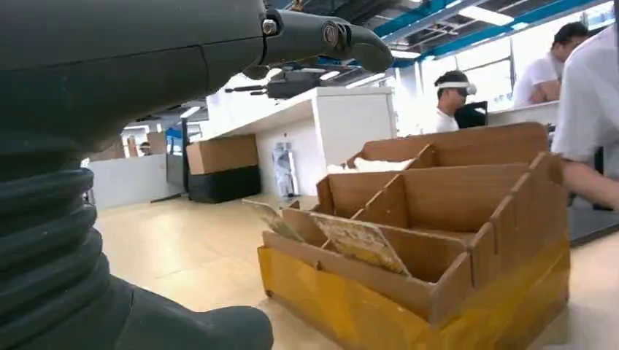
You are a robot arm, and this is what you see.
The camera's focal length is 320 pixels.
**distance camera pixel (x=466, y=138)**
27.0cm.

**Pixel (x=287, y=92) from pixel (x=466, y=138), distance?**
Somewhere around 47.9cm.

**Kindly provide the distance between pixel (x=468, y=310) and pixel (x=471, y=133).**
approx 15.9cm

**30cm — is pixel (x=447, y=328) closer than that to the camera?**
yes

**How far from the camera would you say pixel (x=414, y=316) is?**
15.8cm.

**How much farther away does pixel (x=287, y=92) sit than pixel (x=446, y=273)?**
It's 52.9cm farther away.

